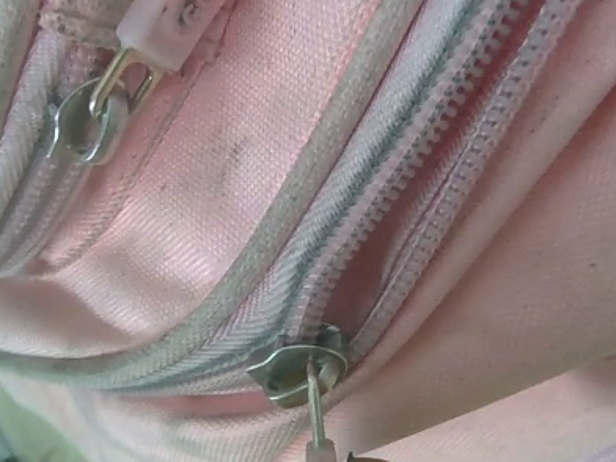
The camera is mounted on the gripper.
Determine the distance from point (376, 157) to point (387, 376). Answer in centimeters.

About 3.6 centimeters.

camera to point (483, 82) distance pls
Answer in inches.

2.8 inches or so.

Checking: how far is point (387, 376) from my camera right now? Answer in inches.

Depth: 3.7 inches.

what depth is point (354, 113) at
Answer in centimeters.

Roughly 7.7 centimeters from the viewpoint.

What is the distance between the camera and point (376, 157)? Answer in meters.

Somewhere near 0.077 meters.

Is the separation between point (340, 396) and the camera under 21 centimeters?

Yes

